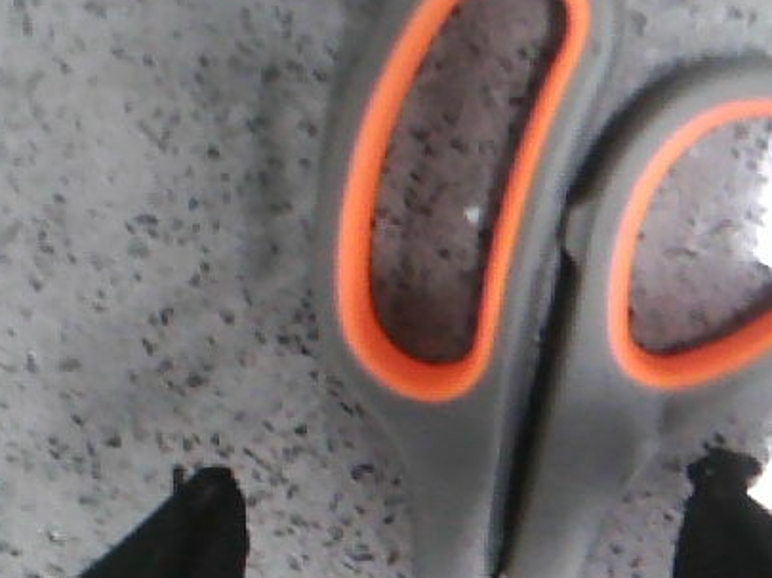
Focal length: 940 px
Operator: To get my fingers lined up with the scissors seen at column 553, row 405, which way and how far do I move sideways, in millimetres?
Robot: Maybe 14 mm right.
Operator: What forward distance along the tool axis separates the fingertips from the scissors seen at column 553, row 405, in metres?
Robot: About 0.026 m, forward only.
